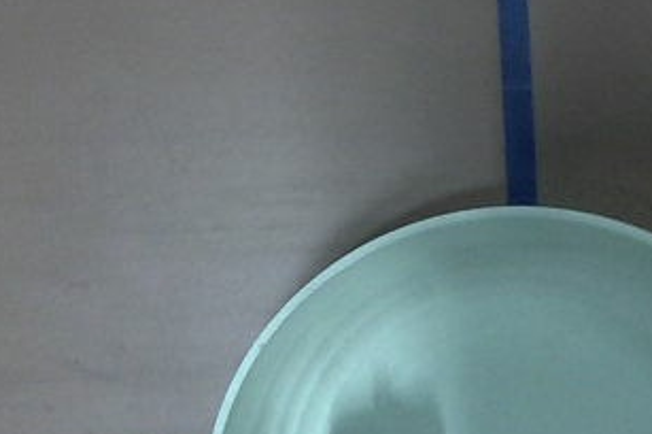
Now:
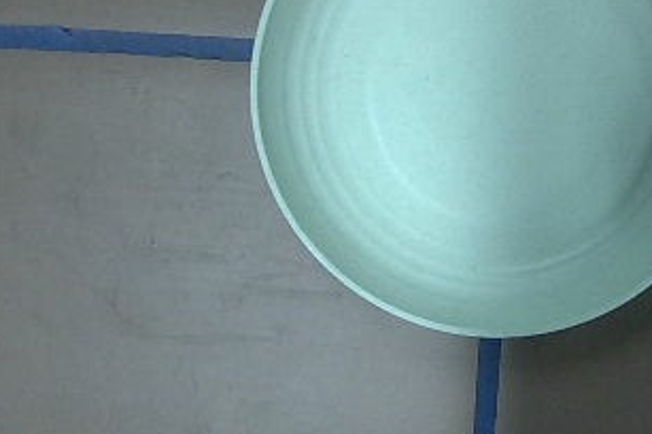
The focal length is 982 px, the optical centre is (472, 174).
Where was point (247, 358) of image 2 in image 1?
out of view
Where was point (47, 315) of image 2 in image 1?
out of view
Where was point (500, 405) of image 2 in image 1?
out of view
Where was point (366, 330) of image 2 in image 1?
out of view
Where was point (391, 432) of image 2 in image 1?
out of view
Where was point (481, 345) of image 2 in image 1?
out of view
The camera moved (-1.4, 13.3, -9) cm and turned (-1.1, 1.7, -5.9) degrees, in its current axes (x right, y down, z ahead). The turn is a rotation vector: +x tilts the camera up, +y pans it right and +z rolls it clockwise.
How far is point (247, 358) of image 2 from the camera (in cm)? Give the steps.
Match in image 1: out of view, so can't triangulate
Depth by eye: about 44.1 cm
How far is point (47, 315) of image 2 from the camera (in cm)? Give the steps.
Match in image 1: out of view, so can't triangulate
Depth by eye: about 44.1 cm
